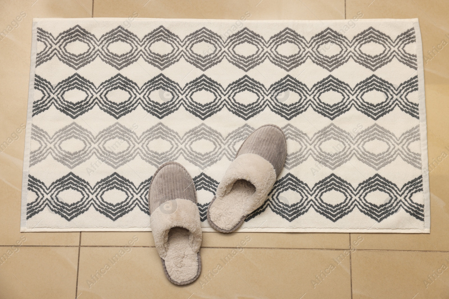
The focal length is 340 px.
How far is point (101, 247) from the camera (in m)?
0.744
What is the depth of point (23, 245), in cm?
74.5
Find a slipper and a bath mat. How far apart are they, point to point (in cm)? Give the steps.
Slipper: pixel (176, 222), depth ~ 69.6 cm
Bath mat: pixel (215, 109), depth ~ 77.3 cm
Gap in the image plane ~ 25.1 cm
Depth gap = 77.3 - 69.6 = 7.7 cm
Total distance = sqrt(gap in the image plane**2 + depth gap**2) = sqrt(25.1**2 + 7.7**2) = 26.3 cm
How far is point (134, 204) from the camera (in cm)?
75.3
